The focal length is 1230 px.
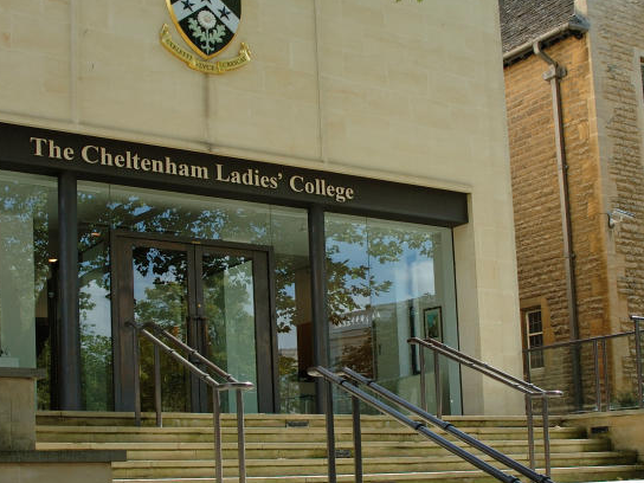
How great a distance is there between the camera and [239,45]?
15.3 meters

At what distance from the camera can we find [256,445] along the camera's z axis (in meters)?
11.9

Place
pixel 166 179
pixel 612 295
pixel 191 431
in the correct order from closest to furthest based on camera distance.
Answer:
pixel 191 431 < pixel 166 179 < pixel 612 295

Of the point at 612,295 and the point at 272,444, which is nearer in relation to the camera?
the point at 272,444

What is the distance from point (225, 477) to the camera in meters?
10.5

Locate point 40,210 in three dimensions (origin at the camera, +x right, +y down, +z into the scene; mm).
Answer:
(-3198, -358, 14019)

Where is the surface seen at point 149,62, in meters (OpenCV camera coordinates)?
(-2.04, -2.13, 14.56)

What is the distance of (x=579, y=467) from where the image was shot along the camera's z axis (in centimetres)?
1296

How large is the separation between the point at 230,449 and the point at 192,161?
4.46 metres

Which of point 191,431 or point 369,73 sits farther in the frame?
point 369,73

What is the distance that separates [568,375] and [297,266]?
416 centimetres

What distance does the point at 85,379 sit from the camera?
13.8 m

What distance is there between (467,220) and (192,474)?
7.76 metres

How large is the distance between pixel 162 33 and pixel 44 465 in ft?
29.1

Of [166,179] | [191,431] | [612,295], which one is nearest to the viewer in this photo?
[191,431]

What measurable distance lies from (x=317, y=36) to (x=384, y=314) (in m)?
3.84

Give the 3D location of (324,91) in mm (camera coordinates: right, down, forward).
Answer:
(39, -1954, 15989)

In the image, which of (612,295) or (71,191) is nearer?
(71,191)

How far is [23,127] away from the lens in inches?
539

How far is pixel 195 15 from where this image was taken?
15.0 metres

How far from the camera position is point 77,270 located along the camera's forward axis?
14.0 m

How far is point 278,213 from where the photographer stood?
15976 millimetres

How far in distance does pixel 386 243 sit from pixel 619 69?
6.78m
